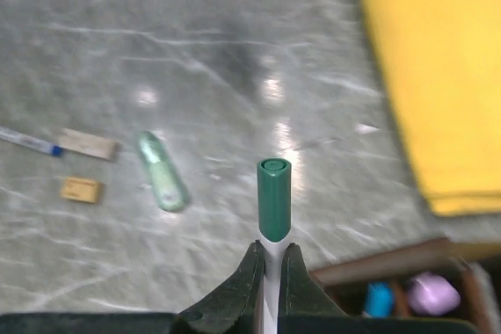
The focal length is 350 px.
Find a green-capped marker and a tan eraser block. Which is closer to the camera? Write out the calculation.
Green-capped marker: pixel (274, 170), depth ≈ 12.0 cm
Tan eraser block: pixel (76, 189), depth ≈ 33.7 cm
Comparison: 12.0 < 33.7
Answer: green-capped marker
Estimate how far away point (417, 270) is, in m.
0.224
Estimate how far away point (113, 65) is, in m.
0.364
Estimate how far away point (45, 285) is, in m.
0.341
